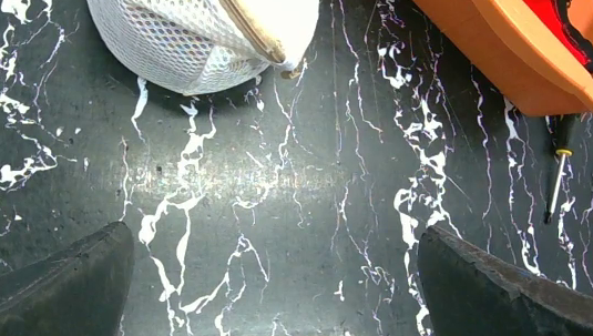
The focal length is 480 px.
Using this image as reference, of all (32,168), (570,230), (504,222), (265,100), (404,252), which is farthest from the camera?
(570,230)

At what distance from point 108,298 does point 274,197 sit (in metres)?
0.257

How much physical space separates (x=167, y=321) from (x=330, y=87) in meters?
0.229

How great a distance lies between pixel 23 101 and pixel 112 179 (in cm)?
8.0

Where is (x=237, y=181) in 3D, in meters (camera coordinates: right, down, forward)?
(-0.046, 0.010, 0.372)

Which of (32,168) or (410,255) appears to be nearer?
(32,168)

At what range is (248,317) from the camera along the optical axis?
358 millimetres

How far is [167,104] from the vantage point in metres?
0.361

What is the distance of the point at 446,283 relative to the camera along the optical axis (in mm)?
125

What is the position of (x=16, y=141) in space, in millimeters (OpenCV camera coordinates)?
(-191, -18, 319)

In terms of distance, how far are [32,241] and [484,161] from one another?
392 millimetres

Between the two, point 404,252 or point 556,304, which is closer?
point 556,304

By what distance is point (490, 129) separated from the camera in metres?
0.473

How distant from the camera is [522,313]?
0.283ft

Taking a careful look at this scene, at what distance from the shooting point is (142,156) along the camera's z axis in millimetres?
348

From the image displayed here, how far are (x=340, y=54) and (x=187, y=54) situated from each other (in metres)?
0.175

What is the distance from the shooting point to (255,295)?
363mm

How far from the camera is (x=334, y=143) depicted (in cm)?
40.8

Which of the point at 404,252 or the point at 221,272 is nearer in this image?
the point at 221,272

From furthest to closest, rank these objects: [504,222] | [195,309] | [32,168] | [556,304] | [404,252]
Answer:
[504,222], [404,252], [195,309], [32,168], [556,304]

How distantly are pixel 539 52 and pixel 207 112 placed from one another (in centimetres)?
25.3

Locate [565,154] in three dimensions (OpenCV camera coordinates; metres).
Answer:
(0.273, -0.013, 0.491)

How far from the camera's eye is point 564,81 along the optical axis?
0.371 m
